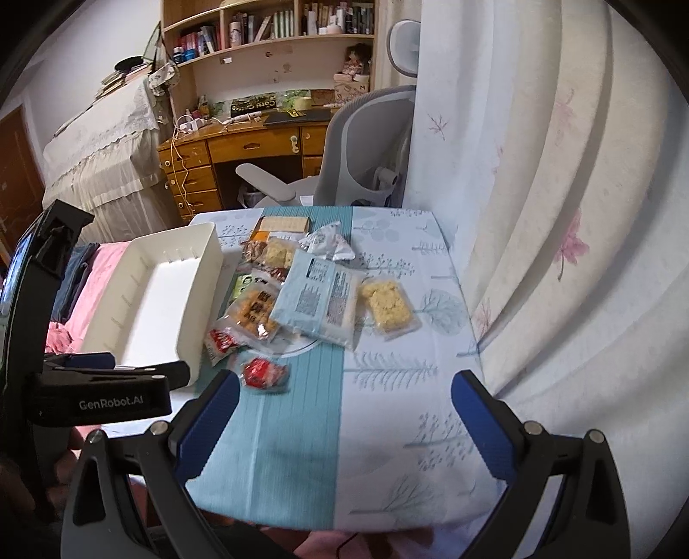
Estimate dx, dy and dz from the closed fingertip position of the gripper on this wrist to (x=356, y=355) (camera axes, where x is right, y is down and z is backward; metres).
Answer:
(0.014, 0.054, -0.262)

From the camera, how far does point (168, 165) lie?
1066 millimetres

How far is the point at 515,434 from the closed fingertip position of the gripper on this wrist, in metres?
0.09

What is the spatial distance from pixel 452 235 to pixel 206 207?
1369 millimetres

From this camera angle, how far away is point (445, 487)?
0.865 ft

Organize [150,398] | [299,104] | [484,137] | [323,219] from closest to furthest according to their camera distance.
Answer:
[150,398] < [484,137] < [323,219] < [299,104]

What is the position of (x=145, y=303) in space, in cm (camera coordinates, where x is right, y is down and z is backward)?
(-42.6, 1.7, -43.9)

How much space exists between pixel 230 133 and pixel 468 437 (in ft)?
4.59

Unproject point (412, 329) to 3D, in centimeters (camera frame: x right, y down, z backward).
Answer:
(10.9, 5.5, -42.1)

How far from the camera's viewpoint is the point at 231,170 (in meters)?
1.34

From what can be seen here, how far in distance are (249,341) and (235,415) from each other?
4.55 inches

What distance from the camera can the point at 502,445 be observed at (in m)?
0.07

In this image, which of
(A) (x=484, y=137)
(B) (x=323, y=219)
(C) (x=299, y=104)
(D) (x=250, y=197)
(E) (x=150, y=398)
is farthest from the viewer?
(D) (x=250, y=197)

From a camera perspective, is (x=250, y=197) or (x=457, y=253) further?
(x=250, y=197)

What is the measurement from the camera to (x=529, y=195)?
222mm

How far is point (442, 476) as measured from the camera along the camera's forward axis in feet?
0.90

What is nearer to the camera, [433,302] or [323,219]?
[433,302]

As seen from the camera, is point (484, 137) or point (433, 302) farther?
point (433, 302)

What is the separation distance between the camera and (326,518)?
24.2cm

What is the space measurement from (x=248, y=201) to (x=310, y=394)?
148.8 cm

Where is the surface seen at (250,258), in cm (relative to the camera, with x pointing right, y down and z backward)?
(-18.5, -7.2, -48.3)

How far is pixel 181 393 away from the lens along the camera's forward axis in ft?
1.09

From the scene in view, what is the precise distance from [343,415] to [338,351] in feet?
0.33

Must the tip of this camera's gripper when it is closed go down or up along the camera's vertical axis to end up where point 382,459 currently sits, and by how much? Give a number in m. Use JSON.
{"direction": "down", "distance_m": 0.177}

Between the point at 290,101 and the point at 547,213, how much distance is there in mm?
1475

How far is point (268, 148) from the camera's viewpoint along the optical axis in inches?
42.52

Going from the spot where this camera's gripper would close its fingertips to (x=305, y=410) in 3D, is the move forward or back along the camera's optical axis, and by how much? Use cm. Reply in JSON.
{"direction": "forward", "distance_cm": 20.7}
